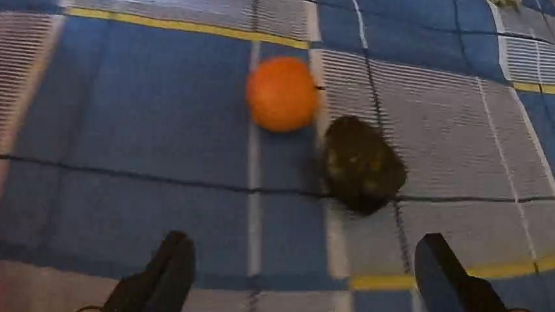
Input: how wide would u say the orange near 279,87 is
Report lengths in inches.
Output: 1.3 inches
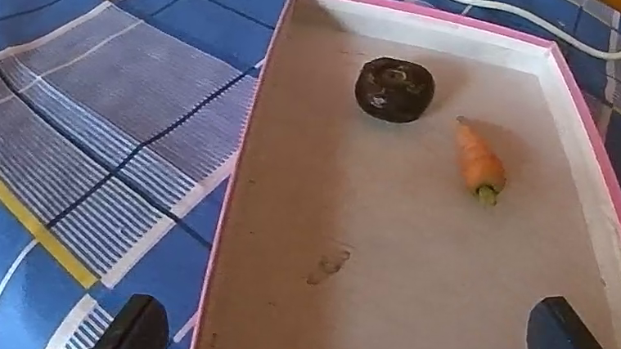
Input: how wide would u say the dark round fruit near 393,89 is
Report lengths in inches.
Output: 1.7 inches
